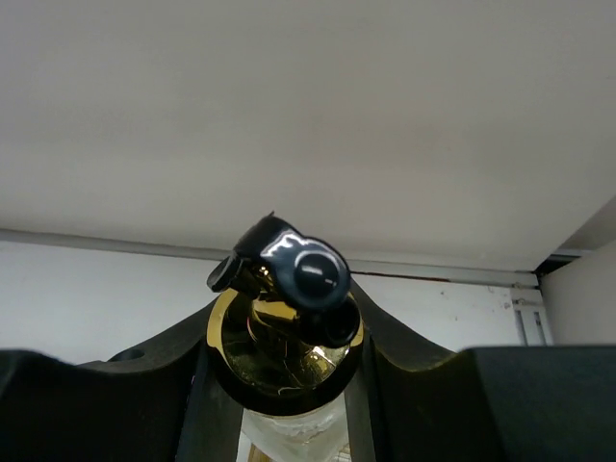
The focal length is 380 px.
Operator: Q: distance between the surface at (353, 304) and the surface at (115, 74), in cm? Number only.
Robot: 41.1
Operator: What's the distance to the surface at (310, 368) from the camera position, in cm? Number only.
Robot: 9.3
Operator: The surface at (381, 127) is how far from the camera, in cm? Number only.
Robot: 42.0
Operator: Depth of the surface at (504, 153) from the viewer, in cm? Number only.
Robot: 43.7
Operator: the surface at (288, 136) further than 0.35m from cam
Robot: Yes.
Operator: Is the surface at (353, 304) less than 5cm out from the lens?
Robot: No.
